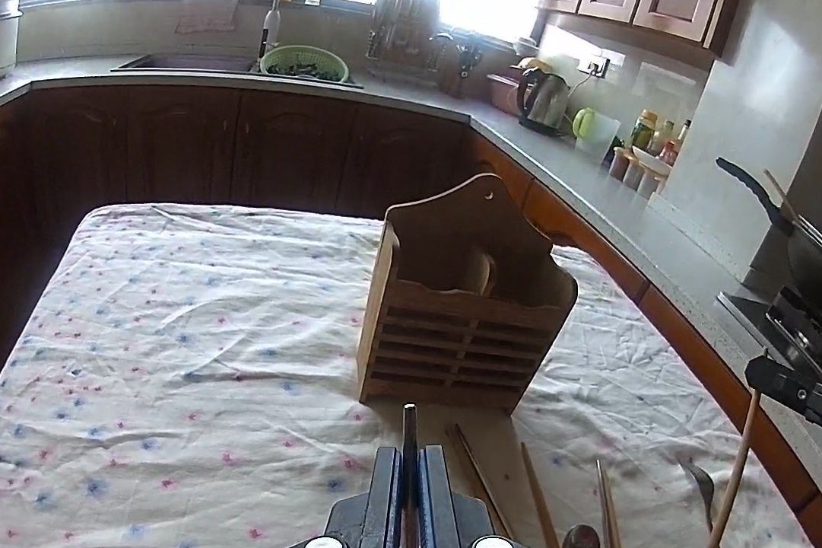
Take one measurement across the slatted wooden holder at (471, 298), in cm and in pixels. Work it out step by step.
True span ~ 18.7 cm
Edge pixels: (461, 404), (478, 175)
Span in pixels = sqrt((478 - 461)**2 + (404 - 175)**2) = 230 px
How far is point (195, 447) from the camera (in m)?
0.30
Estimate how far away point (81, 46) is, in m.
1.27
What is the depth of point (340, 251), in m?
0.55
